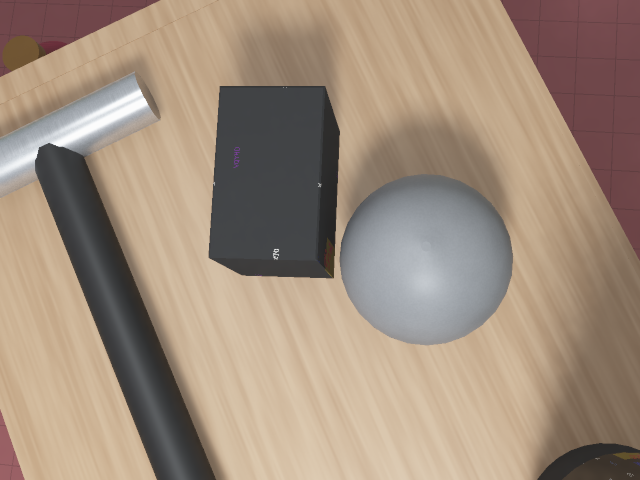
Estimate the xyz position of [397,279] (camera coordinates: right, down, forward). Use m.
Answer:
(0.031, 0.016, 0.312)

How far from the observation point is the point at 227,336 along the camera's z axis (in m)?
0.389

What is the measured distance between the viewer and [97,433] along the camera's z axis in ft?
1.275

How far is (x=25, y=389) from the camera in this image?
1.301ft

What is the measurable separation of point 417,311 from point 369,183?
0.097m

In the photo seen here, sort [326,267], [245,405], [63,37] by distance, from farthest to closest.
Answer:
1. [63,37]
2. [245,405]
3. [326,267]

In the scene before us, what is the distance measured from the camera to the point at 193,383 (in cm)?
38.7

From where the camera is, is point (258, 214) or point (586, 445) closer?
point (258, 214)

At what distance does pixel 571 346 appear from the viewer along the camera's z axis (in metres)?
0.368

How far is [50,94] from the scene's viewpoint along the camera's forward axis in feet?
1.381

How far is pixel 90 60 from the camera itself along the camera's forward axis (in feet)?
1.380

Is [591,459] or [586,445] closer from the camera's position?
[591,459]

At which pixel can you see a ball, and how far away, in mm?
(426, 259), 308 mm

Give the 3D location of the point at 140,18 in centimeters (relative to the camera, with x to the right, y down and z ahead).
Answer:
(-9.6, -11.8, 42.1)

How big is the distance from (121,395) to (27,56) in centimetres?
33.6

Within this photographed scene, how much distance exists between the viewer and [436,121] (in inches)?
15.48

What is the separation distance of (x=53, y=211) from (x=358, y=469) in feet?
0.633

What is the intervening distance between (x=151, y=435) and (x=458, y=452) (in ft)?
0.465
